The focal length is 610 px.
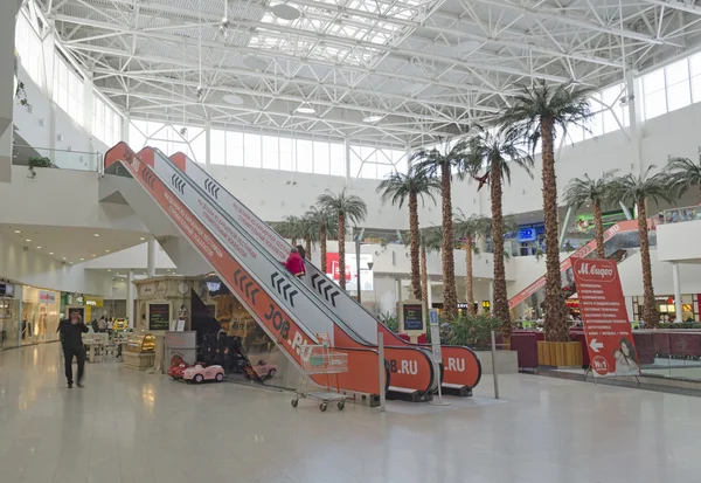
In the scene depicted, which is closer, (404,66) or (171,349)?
(171,349)

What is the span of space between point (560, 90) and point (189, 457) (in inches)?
609

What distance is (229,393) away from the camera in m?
10.9

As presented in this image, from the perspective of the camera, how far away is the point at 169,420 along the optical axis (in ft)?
26.5

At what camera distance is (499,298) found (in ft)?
60.8

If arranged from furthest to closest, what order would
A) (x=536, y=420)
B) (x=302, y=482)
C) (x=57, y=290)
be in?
(x=57, y=290)
(x=536, y=420)
(x=302, y=482)

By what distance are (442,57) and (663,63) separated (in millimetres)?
12869

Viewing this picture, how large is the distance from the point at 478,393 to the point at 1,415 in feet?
24.2

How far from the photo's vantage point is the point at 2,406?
9.34 metres

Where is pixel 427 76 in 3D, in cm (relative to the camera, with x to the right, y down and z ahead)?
(431, -927, 3428)

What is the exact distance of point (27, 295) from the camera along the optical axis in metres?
28.4

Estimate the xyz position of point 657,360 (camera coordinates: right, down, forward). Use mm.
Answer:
(5969, 2319, 11859)

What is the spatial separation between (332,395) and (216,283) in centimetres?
486

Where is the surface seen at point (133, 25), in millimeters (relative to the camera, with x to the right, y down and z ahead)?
(-10048, -10021, 28250)

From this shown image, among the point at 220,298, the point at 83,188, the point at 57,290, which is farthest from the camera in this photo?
the point at 57,290

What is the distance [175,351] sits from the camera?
14.5 meters

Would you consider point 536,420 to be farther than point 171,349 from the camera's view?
No

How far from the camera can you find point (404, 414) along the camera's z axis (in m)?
8.34

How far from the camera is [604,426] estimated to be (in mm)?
7316

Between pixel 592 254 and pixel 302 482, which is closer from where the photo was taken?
pixel 302 482

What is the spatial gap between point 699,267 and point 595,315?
2099 cm

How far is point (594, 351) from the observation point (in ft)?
38.5

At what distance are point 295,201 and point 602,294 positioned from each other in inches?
1341
